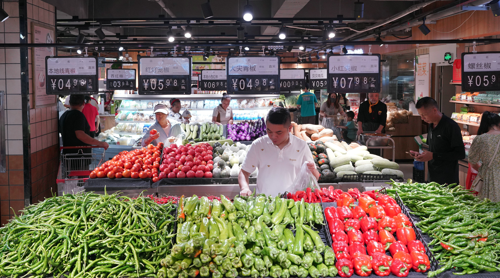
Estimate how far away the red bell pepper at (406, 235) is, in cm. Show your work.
Endpoints: (396, 236), (416, 236)
Physical size ≈ 13.2 cm
Size in the image = 416 - 396 = 20 px
Focal length ≈ 370 px
Distance from the camera = focal length × physical size / size in the image = 370 × 13.2 / 20 = 244.2 cm
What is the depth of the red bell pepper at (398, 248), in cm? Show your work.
Endpoints: (388, 249), (406, 246)
Physical size ≈ 11.4 cm
Size in the image = √((406 - 388)² + (249 - 246)²) = 18 px
Distance from the camera = focal length × physical size / size in the image = 370 × 11.4 / 18 = 234.3 cm
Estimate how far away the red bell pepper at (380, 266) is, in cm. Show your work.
Endpoints: (380, 256), (381, 276)
Physical size ≈ 11.9 cm
Size in the image = √((381 - 380)² + (276 - 256)²) = 20 px
Distance from the camera = focal length × physical size / size in the image = 370 × 11.9 / 20 = 220.2 cm
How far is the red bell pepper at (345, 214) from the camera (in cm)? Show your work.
Endpoints: (337, 213), (352, 213)
Physical size ≈ 10.7 cm
Size in the image = 352 - 337 = 15 px
Distance from the camera = focal length × physical size / size in the image = 370 × 10.7 / 15 = 263.9 cm
